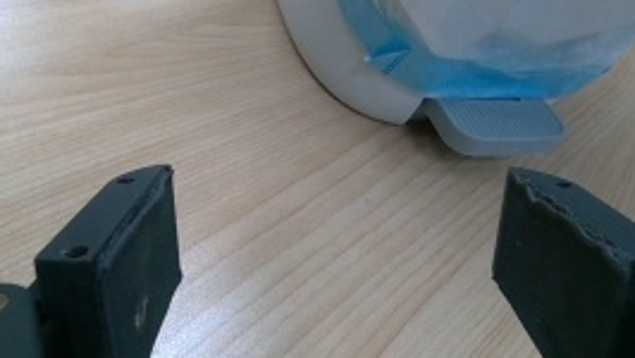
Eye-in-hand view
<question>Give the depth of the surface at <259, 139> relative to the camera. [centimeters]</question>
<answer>23.6 centimeters</answer>
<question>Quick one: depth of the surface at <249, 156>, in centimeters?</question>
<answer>22.8 centimeters</answer>
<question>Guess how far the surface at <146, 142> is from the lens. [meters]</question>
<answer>0.216 meters</answer>
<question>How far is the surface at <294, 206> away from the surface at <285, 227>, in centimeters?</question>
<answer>1.2 centimeters</answer>
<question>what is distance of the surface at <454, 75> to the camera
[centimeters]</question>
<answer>23.4 centimeters</answer>
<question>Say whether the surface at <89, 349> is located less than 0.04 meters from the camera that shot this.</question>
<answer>no</answer>
